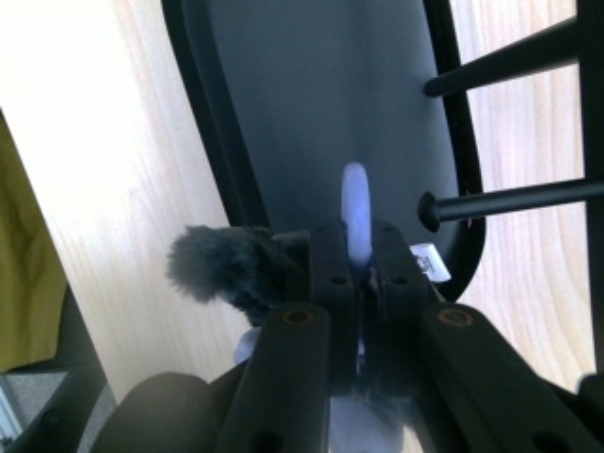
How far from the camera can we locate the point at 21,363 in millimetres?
413

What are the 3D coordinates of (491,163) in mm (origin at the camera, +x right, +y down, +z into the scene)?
(124, -41, 263)

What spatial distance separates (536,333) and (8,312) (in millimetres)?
442

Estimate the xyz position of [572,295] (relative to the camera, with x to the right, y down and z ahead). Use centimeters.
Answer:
(19.1, 4.9, 28.2)

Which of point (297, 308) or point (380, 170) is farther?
point (380, 170)

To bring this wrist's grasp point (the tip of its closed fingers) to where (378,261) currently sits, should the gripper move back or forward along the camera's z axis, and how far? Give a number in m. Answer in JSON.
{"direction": "back", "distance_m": 0.023}

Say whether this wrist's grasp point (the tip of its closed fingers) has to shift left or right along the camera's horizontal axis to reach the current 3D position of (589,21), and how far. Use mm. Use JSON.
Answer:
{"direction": "right", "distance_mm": 51}

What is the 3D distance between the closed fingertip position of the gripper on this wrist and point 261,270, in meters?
0.024

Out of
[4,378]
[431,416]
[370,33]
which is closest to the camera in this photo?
[431,416]

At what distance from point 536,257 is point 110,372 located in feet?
1.104

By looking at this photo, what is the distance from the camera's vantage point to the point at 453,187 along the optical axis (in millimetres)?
264

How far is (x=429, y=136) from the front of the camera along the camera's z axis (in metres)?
0.258

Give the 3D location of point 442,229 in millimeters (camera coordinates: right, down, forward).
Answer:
(95, 2, 272)

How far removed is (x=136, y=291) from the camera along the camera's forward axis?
1.018ft

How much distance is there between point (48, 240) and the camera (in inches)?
14.34

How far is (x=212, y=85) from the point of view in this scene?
263 mm

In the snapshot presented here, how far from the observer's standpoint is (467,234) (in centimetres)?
26.8

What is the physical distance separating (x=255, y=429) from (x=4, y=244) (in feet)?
1.241

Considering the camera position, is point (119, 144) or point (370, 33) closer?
point (370, 33)

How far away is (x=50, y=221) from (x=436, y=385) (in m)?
0.311

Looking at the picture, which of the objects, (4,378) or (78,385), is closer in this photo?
(78,385)

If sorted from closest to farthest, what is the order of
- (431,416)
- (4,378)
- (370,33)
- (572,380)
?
(431,416), (370,33), (572,380), (4,378)

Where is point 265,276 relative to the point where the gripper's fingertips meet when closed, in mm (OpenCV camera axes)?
(-22, 7, 2)

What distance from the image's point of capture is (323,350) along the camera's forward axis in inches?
2.49

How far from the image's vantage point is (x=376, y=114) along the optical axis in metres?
0.258

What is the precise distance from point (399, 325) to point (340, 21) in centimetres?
22.1

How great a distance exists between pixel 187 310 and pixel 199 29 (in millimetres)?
195
